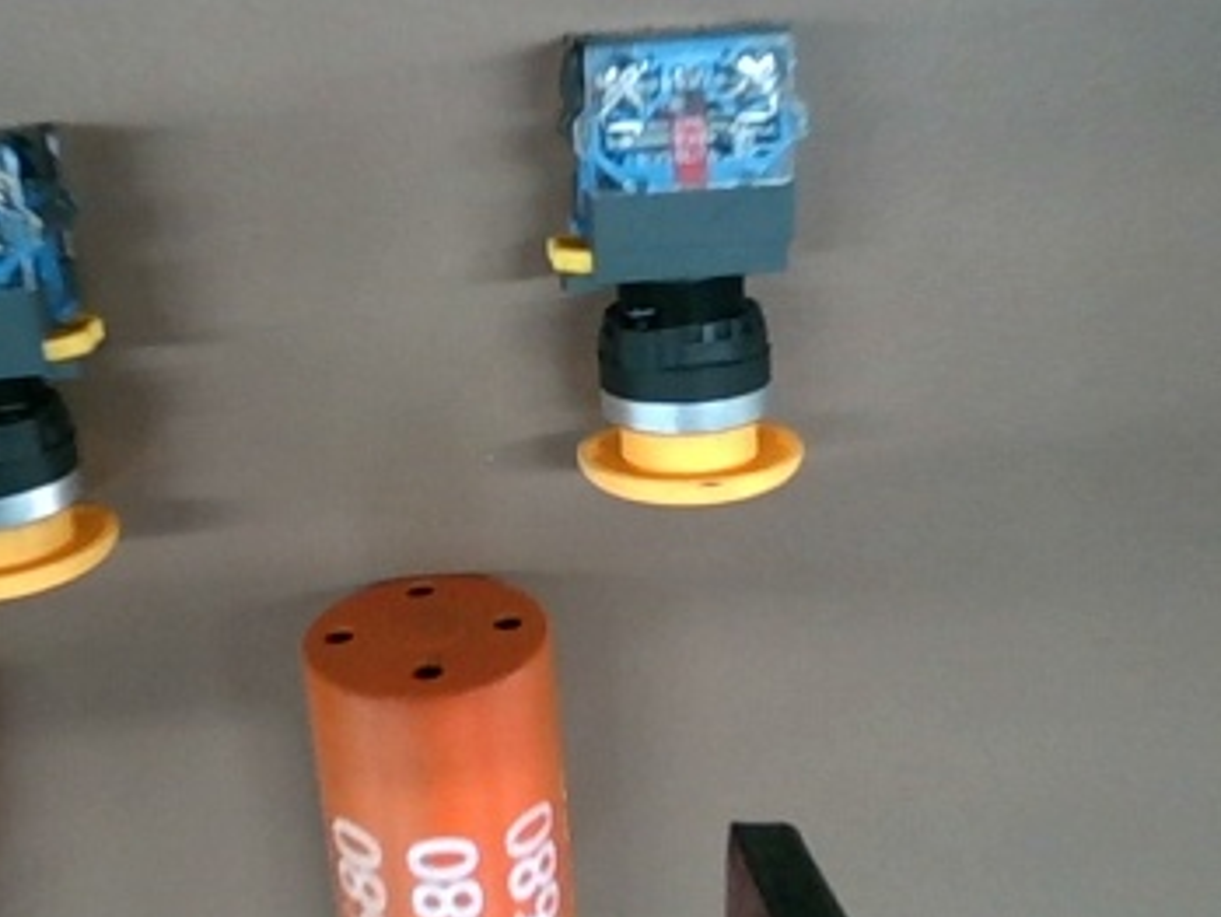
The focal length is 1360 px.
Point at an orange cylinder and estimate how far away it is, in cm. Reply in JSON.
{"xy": [428, 673], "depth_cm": 23.7}
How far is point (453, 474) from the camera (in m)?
0.26
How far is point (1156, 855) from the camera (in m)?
0.29
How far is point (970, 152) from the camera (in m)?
0.24
